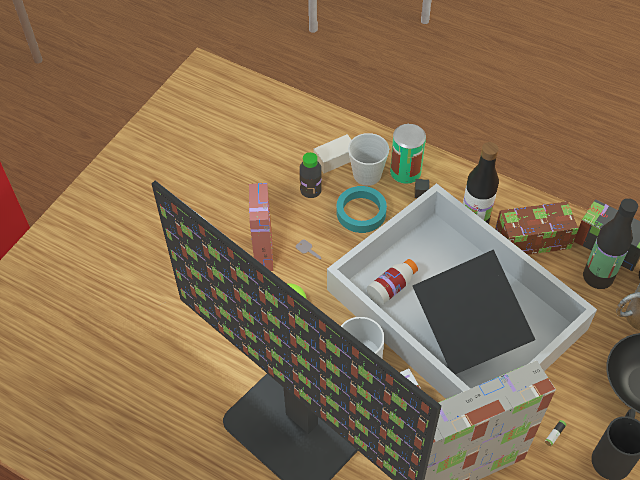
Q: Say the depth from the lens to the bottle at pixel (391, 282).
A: Roughly 1.76 m.
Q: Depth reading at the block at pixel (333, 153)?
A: Roughly 1.96 m.
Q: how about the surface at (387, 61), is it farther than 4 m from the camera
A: no
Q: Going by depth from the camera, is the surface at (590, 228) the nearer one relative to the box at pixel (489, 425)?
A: no
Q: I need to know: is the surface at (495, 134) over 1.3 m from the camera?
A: yes
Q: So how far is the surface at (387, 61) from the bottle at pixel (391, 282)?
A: It comes to 1.44 m.
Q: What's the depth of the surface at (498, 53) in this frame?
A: Its depth is about 3.06 m.
